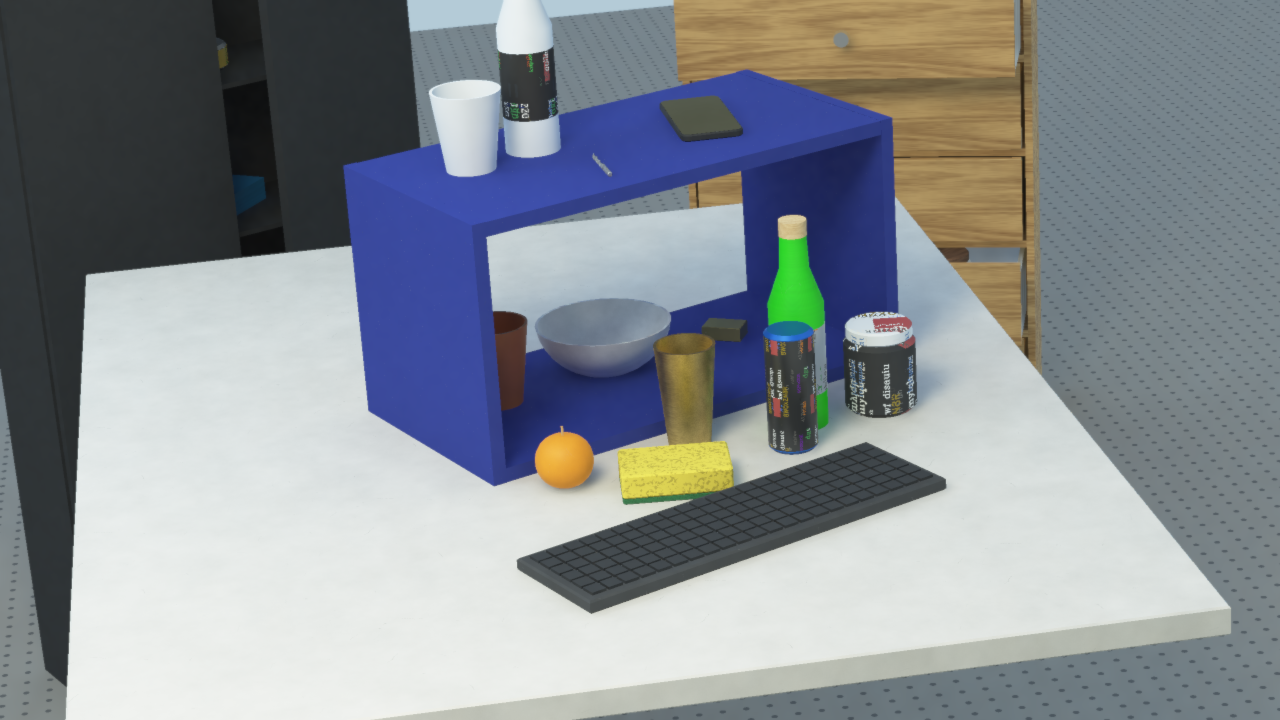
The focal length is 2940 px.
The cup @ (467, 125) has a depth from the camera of 3.1 metres.
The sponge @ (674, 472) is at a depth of 3.0 metres.
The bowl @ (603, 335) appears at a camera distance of 3.4 metres.
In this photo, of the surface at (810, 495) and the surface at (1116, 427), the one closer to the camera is the surface at (810, 495).
